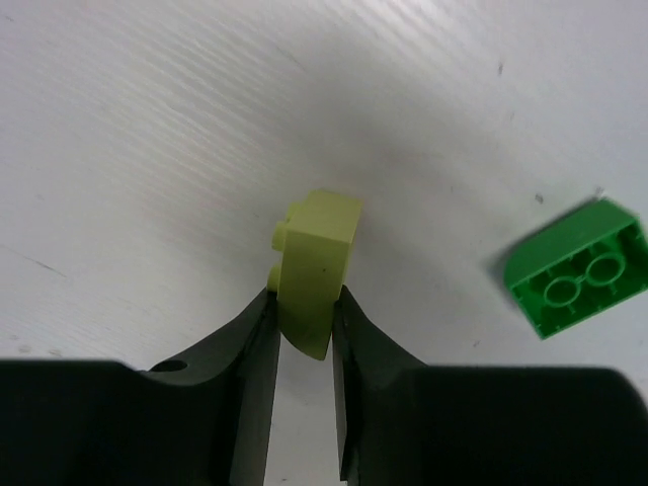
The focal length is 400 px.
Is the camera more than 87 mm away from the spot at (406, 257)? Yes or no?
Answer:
yes
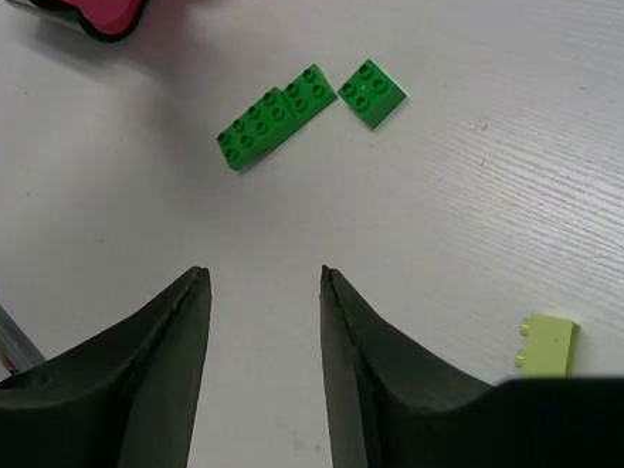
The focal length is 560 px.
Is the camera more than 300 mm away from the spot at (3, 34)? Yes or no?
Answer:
yes
